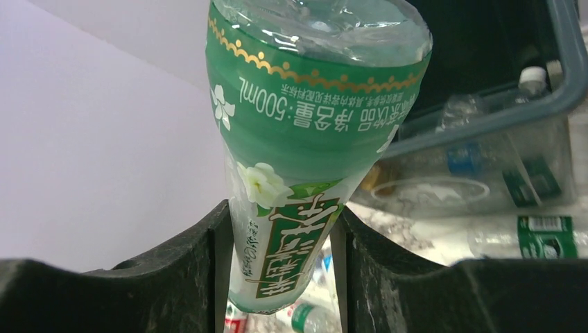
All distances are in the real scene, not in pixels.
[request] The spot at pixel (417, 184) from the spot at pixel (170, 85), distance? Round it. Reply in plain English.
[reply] They're about 0.75 meters apart.
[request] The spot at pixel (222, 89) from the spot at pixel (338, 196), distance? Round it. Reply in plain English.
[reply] They're about 0.05 meters apart.
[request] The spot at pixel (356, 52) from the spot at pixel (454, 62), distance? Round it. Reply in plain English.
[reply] They're about 0.50 meters apart.
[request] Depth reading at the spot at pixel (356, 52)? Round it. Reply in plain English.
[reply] Close to 0.07 meters.
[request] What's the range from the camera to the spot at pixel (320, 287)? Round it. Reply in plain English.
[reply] The depth is 0.66 meters.
